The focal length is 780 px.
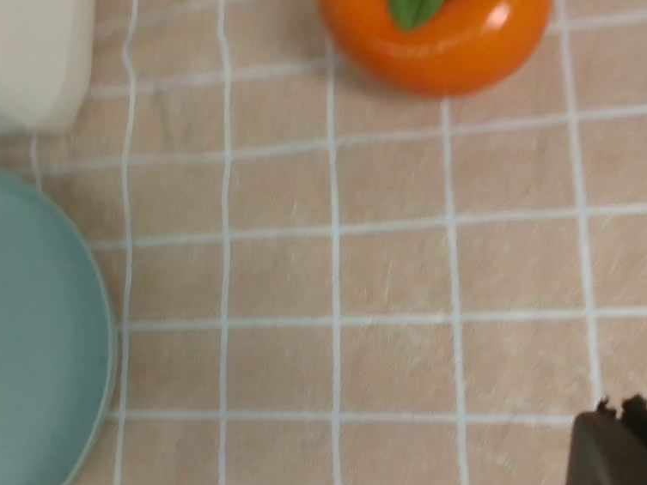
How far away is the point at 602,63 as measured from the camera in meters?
0.305

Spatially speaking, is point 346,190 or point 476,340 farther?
point 346,190

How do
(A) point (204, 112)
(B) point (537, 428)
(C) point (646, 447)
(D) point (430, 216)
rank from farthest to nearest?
(A) point (204, 112) → (D) point (430, 216) → (B) point (537, 428) → (C) point (646, 447)

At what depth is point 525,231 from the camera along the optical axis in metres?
0.296

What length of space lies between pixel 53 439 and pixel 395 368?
0.501 feet

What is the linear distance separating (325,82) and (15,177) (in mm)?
145

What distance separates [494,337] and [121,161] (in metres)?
0.185

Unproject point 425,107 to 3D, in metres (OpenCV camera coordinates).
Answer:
(0.042, -0.055, 0.322)

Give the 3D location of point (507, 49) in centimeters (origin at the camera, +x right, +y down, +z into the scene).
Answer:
(6.5, -6.8, 28.0)

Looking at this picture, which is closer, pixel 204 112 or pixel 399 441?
pixel 399 441

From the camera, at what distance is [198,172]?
34.5 centimetres

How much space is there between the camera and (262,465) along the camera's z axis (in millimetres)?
306

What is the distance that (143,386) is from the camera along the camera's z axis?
12.95 inches

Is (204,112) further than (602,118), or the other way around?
(204,112)

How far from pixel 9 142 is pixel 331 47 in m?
0.161

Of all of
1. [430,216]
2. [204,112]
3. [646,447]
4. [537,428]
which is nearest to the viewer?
[646,447]

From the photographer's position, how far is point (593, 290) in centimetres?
28.4

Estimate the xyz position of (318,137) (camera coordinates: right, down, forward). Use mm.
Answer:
(-2, -44, 332)

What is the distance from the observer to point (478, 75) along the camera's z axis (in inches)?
11.26

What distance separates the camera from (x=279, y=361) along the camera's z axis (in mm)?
313

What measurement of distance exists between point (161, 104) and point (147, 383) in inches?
5.02

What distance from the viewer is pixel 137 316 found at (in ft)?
1.108

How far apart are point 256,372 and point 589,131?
0.160 metres
